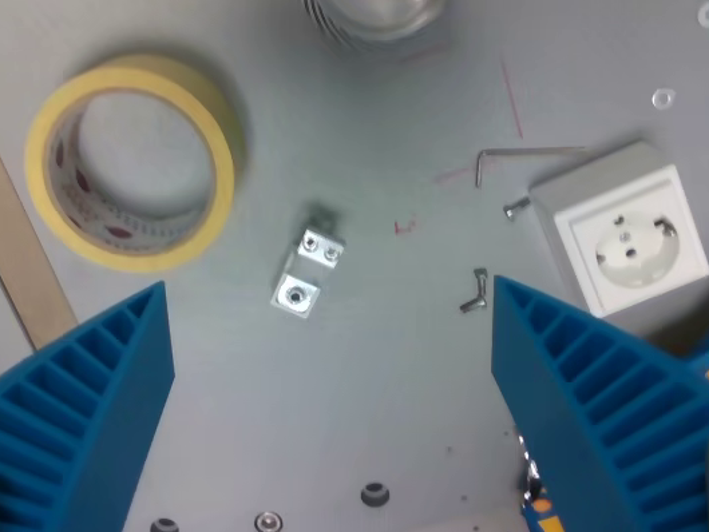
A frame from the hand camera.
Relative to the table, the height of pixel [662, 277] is 5 cm.
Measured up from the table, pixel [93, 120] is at 0 cm.
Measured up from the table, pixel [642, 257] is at 4 cm.
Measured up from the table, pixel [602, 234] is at 4 cm.
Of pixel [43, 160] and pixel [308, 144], pixel [43, 160] is higher.
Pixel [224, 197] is 5 cm above the table.
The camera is 42 cm above the table.
